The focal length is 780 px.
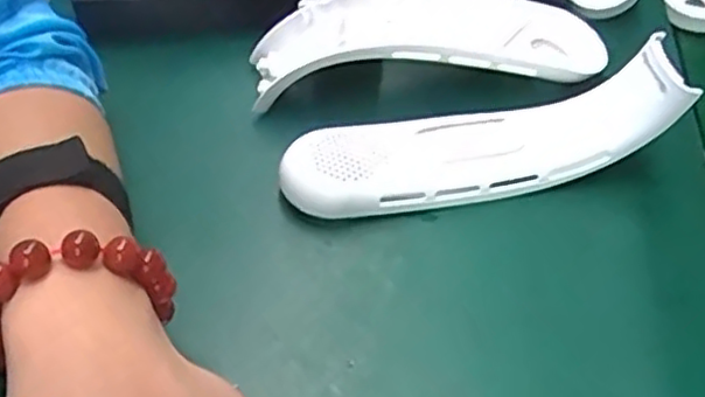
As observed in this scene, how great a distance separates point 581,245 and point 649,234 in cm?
3.4

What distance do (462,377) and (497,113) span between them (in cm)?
14.3

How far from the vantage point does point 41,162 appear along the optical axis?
303mm

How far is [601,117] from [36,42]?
0.894ft

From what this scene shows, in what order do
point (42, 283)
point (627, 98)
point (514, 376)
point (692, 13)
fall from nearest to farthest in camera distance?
point (42, 283)
point (514, 376)
point (627, 98)
point (692, 13)

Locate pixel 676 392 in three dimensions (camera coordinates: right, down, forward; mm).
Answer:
(143, 86, 350)

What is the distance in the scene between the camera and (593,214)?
1.335 ft

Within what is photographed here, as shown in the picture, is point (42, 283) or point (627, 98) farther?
point (627, 98)

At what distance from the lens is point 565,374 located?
0.353m

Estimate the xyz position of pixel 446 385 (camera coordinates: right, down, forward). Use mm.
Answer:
(42, 84, 350)

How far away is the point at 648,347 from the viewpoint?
36.1cm

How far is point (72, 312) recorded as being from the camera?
263mm

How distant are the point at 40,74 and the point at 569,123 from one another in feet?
0.843

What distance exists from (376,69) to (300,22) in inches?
2.04

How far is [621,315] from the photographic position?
1.216 feet

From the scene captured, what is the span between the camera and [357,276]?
14.85 inches

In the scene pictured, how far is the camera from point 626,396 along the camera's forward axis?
1.138 feet

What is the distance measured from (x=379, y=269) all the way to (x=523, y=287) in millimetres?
70

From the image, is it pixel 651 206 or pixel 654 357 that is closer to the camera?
pixel 654 357

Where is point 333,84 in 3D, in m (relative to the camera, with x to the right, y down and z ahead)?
(-0.011, -0.067, 0.454)

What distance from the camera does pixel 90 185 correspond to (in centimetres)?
30.9

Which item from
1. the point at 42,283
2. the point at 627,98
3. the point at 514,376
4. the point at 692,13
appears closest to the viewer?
the point at 42,283

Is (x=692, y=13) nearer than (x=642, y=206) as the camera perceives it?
No
